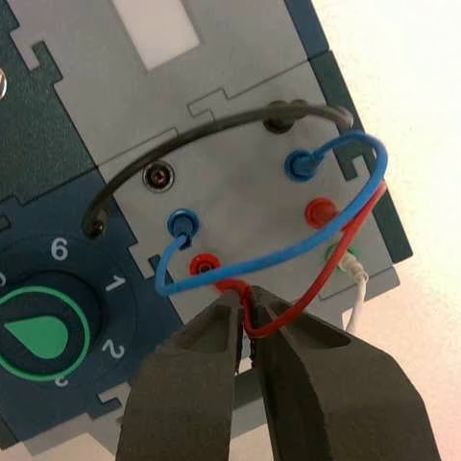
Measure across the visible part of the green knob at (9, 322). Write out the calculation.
Physical size ≈ 3.5 cm
Endpoints: (7, 293), (14, 375)
Size in the image = √((14 − 7)² + (375 − 293)²) = 82 px
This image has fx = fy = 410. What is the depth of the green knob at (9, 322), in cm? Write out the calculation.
Depth = focal length × physical size ÷ size in the image = 410 × 3.5 ÷ 82 = 17.5 cm
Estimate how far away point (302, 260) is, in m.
0.19
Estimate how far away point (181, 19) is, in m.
0.16
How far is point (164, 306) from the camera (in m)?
0.19
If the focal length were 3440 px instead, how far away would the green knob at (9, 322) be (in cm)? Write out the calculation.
Depth = focal length × physical size ÷ size in the image = 3440 × 3.5 ÷ 82 = 146.8 cm
